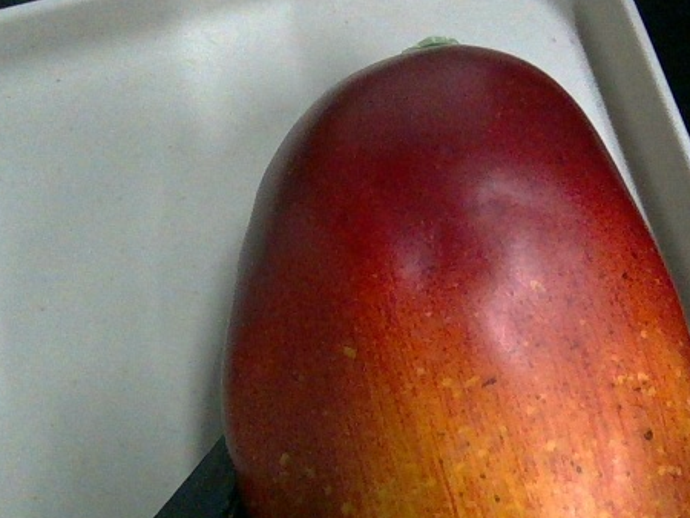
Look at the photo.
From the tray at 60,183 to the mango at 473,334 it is 9.9 centimeters.
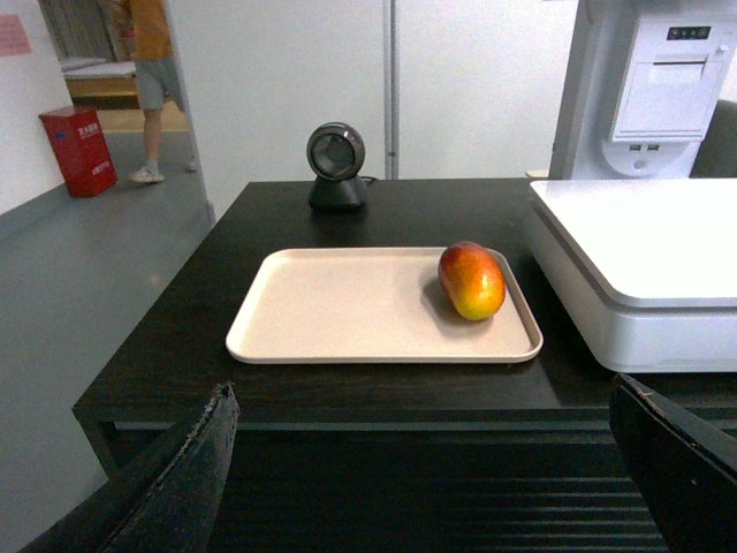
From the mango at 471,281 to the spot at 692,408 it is 21.1 centimeters.
